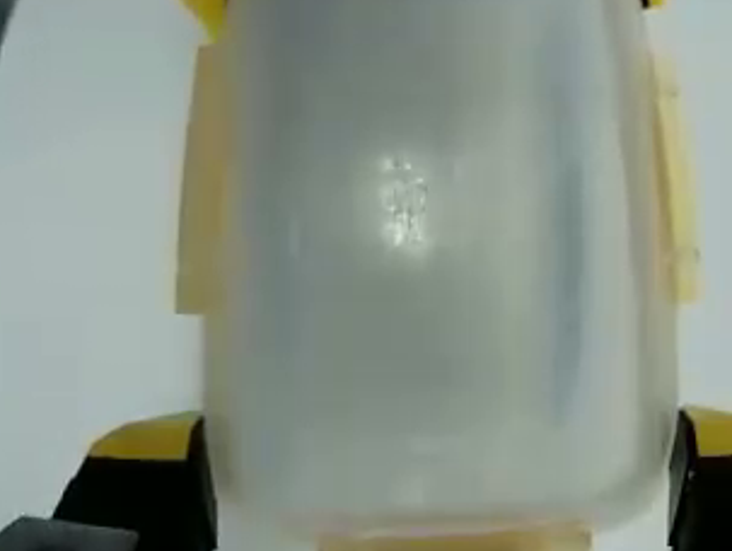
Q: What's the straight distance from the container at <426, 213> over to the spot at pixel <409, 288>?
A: I get 1.8 cm.
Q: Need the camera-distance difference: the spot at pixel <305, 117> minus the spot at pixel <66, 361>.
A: Something like -5.9 cm.
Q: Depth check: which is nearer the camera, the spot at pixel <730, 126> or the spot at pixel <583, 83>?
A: The spot at pixel <583, 83>, it seems.
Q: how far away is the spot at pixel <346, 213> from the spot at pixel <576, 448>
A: ~7.9 cm
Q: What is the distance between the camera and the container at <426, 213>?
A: The depth is 12.0 cm.
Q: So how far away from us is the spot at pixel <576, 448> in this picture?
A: Roughly 11.0 cm from the viewpoint.
